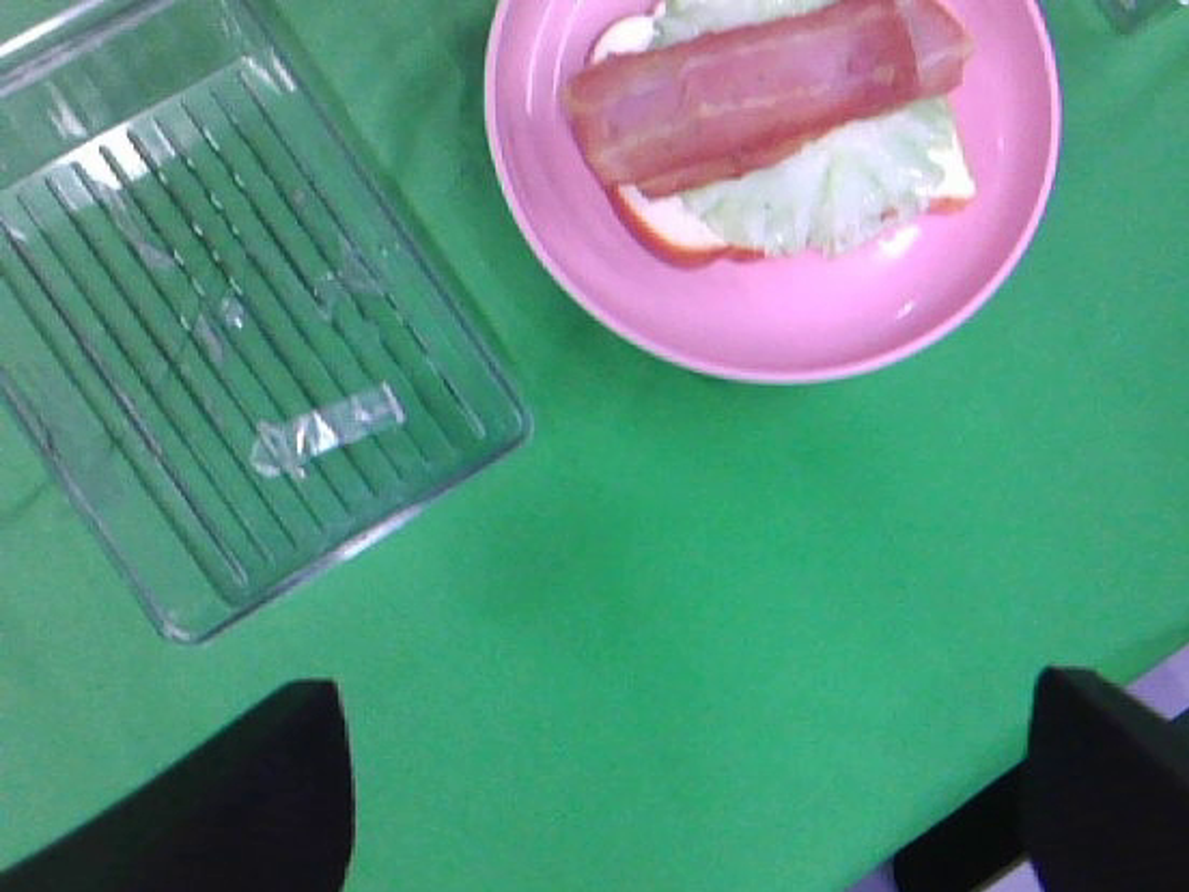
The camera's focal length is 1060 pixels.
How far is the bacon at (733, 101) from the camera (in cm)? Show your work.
Real span ~ 15.0 cm
Edges: (577, 140), (970, 42)
Span in the image = sqrt((970 - 577)**2 + (140 - 42)**2) = 405 px
Depth = focal length * real span / span in the image = 1060 * 15.0 / 405 = 39.3 cm
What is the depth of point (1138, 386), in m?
0.428
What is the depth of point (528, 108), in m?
0.392
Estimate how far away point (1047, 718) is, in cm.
11.4
